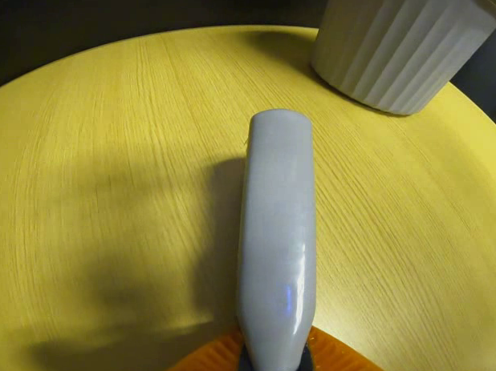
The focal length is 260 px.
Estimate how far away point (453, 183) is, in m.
0.213
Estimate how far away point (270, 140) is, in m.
0.132
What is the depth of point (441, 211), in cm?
19.3
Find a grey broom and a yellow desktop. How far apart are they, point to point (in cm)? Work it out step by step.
Grey broom: at (278, 231), depth ≈ 11.2 cm
Yellow desktop: at (85, 199), depth ≈ 14.1 cm
Gap in the image plane ≈ 13.3 cm
Depth gap = 14.1 - 11.2 = 2.9 cm
Total distance = √(gap in the image plane² + depth gap²) = √(13.3² + 2.9²) = 13.6 cm
